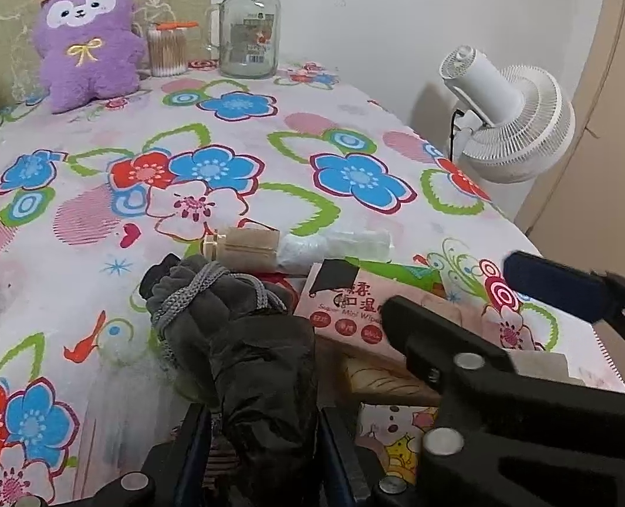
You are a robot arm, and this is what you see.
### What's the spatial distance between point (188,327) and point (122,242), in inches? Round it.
4

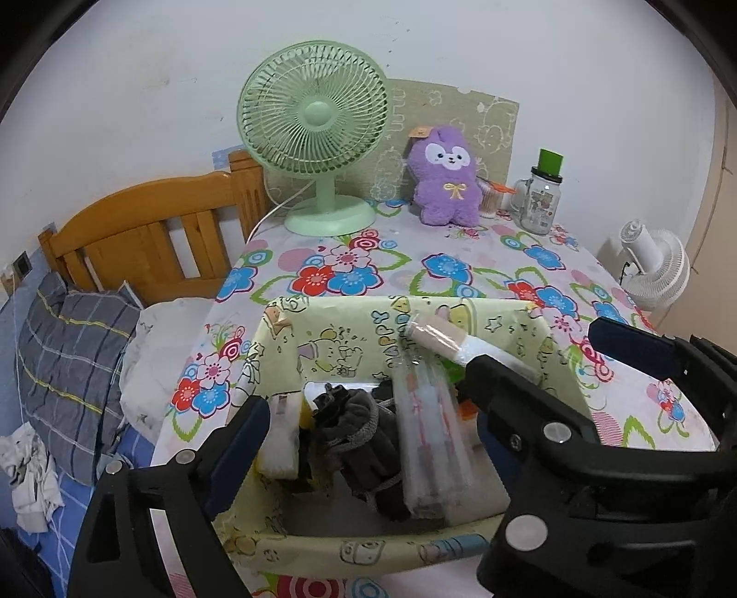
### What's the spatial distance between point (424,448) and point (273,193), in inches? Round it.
24

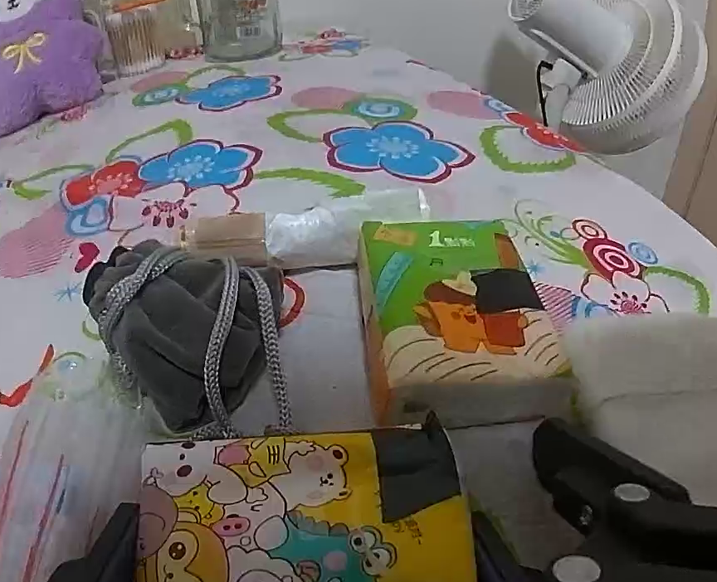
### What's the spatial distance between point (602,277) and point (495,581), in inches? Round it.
6

